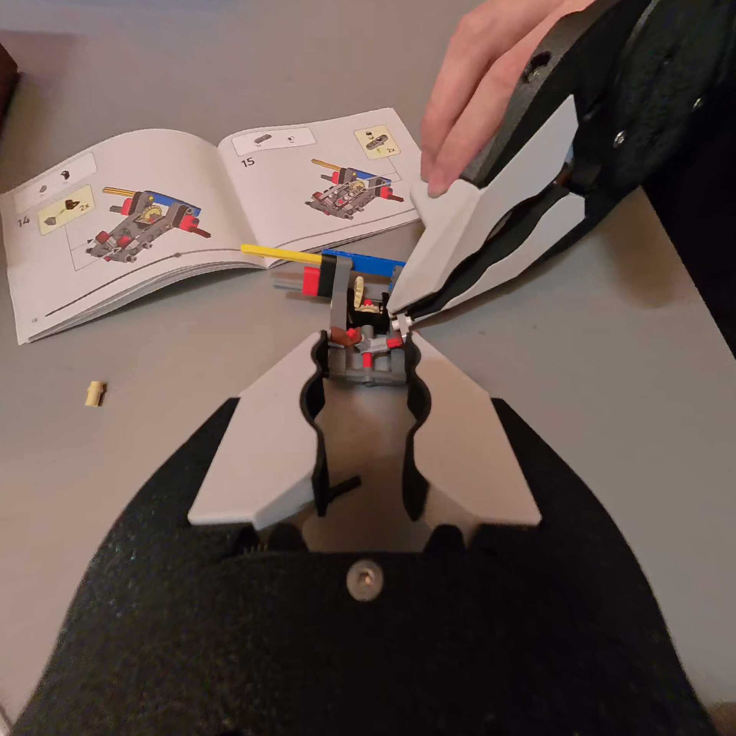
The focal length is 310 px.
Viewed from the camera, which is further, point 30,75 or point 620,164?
point 30,75

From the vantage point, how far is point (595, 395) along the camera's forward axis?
0.180 m

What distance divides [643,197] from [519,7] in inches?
7.43

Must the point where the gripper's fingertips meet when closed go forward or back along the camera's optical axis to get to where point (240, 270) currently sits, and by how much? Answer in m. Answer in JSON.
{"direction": "forward", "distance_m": 0.032}

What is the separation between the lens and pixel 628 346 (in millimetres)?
191

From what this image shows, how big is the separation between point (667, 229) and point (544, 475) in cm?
31.3

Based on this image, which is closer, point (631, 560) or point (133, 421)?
point (631, 560)

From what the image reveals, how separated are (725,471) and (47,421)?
1.168 ft

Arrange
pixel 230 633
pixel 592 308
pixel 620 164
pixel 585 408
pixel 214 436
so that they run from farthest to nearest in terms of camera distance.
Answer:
pixel 592 308, pixel 585 408, pixel 620 164, pixel 214 436, pixel 230 633

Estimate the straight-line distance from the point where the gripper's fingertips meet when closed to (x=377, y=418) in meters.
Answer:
0.043

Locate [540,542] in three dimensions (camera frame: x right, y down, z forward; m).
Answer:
(0.033, 0.033, 0.059)

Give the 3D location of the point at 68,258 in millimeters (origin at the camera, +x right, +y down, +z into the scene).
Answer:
(-160, -59, 165)

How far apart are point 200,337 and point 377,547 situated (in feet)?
0.466

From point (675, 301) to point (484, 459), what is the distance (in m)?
0.228

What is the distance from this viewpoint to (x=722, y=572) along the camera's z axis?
0.155 m

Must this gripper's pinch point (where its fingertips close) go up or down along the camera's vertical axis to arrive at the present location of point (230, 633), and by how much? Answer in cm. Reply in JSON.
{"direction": "down", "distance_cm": 5.2}

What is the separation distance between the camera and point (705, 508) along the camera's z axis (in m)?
0.164

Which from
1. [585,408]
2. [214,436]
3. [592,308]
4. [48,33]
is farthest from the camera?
[48,33]

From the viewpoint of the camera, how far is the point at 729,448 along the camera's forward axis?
176mm

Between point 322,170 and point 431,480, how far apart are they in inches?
8.57

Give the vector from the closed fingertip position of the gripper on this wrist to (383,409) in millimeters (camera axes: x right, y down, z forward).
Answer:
(8, 37, 14)

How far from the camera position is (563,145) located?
12.0cm

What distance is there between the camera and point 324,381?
0.552ft

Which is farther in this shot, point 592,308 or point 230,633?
point 592,308

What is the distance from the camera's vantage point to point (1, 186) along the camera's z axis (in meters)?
0.187

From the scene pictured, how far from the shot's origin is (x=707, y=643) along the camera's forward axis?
145mm

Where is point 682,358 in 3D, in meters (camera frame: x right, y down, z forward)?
(0.195, -0.006, 0.192)
